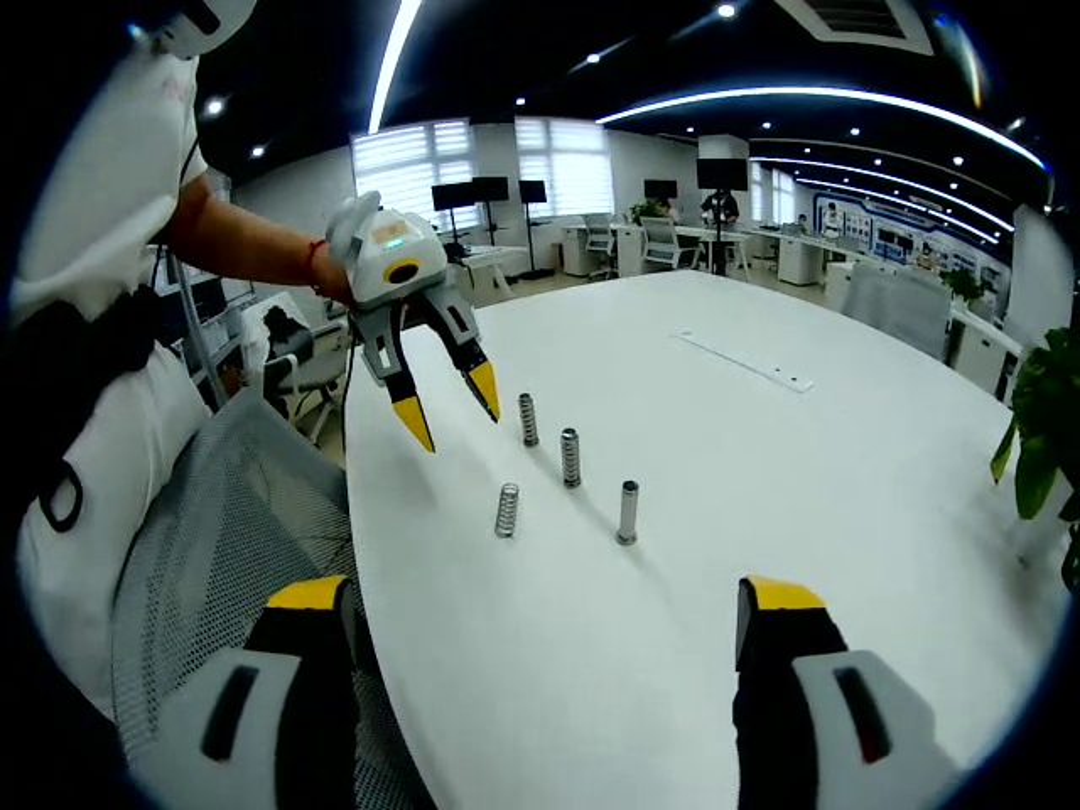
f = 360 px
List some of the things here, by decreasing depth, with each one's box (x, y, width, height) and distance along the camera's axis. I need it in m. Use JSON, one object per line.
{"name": "black monitor", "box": [643, 179, 35, 20], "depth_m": 4.840}
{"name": "black monitor", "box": [520, 181, 27, 23], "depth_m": 4.199}
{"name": "gray mesh chair", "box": [584, 214, 32, 64], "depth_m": 4.126}
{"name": "white cabinet", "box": [778, 238, 44, 47], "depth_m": 3.967}
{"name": "black monitor", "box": [472, 177, 38, 25], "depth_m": 3.876}
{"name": "black monitor", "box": [432, 182, 44, 29], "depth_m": 3.684}
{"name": "green potted plant", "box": [629, 199, 34, 27], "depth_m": 3.651}
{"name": "gray mesh chair", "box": [641, 218, 58, 52], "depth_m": 3.351}
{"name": "black monitor", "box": [697, 159, 52, 32], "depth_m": 2.583}
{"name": "white plastic strip", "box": [672, 329, 143, 66], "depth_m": 0.443}
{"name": "metal spring", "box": [518, 393, 22, 54], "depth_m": 0.365}
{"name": "metal spring", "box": [494, 483, 26, 55], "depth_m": 0.300}
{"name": "metal spring", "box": [560, 429, 20, 59], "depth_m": 0.300}
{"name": "silver metal pin", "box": [616, 481, 24, 64], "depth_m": 0.262}

